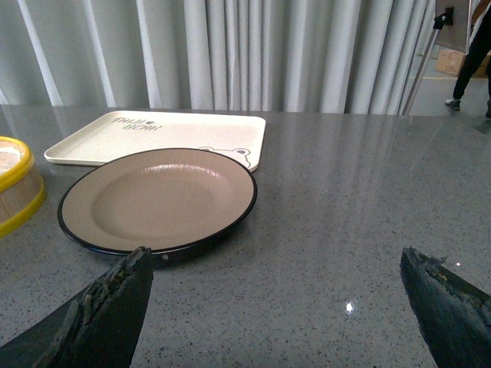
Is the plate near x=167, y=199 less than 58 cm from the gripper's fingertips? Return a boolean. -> True
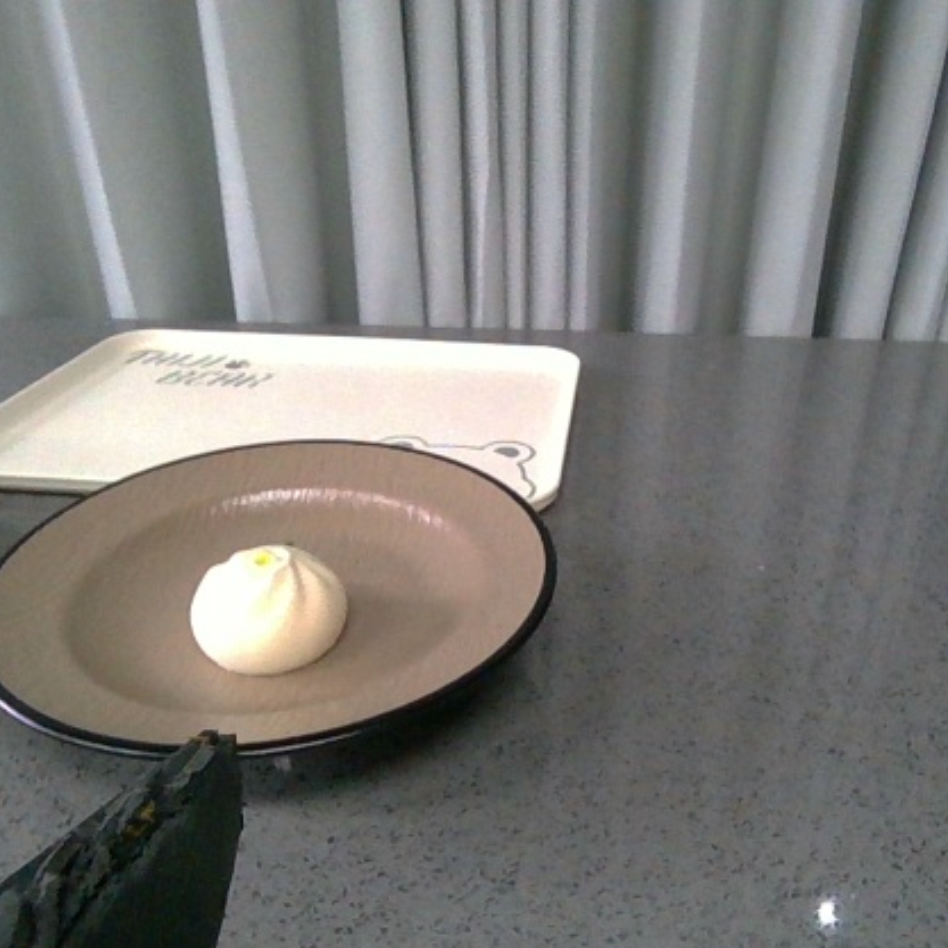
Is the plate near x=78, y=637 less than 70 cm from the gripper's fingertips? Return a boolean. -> True
